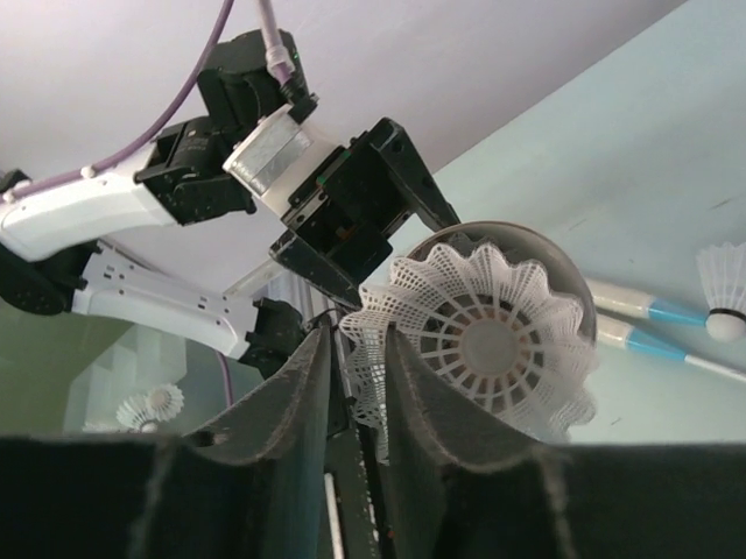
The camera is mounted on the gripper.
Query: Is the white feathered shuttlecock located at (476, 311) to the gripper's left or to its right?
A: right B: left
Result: A
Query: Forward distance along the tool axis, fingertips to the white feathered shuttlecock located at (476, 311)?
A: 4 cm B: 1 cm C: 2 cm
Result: C
